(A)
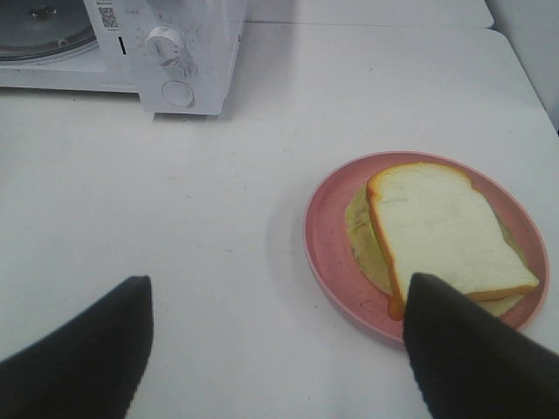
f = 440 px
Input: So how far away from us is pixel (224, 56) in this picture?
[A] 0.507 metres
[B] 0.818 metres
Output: A
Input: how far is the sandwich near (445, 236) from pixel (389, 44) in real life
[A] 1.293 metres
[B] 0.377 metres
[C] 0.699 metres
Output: B
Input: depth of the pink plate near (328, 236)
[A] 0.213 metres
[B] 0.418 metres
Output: B
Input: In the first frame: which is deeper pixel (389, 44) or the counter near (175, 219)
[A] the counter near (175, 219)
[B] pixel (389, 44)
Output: B
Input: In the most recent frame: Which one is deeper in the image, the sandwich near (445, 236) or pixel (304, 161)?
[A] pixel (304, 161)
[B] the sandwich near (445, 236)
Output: A
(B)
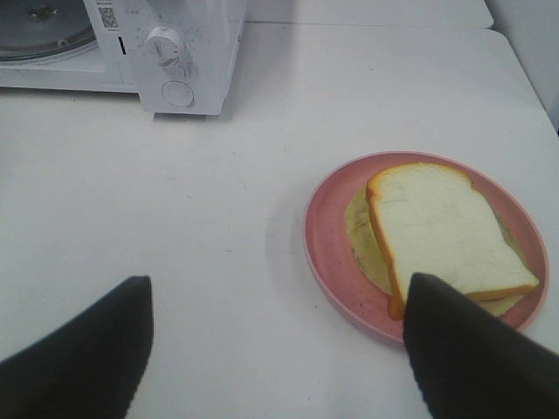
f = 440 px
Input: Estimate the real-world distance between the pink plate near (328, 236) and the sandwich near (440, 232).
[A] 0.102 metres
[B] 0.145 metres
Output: A
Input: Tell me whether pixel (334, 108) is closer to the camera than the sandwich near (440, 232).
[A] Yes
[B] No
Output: B
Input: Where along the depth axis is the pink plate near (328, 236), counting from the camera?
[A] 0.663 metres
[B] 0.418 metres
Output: B
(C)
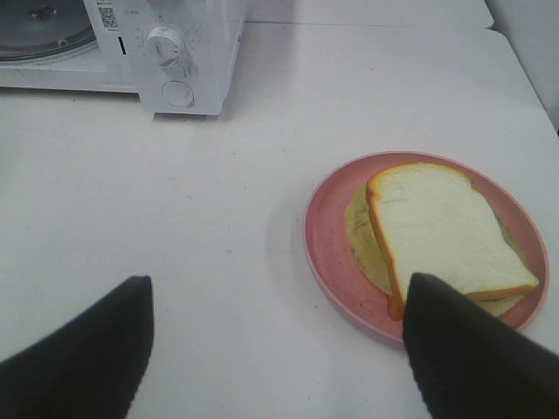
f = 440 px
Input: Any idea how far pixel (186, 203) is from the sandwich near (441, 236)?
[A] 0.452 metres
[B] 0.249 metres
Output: B
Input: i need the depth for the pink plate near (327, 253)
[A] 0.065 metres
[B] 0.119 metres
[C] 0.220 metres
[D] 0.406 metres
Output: D
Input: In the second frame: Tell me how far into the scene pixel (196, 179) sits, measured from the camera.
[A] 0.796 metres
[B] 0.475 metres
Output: B
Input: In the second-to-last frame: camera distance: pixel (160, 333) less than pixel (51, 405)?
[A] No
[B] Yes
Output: A
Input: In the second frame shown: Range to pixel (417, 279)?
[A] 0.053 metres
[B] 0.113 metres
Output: B
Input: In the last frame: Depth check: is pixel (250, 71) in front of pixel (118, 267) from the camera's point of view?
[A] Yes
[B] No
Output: B
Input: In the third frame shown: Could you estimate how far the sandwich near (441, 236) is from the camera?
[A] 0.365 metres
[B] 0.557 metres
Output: A
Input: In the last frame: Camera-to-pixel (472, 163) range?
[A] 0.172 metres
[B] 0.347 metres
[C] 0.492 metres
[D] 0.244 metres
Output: C
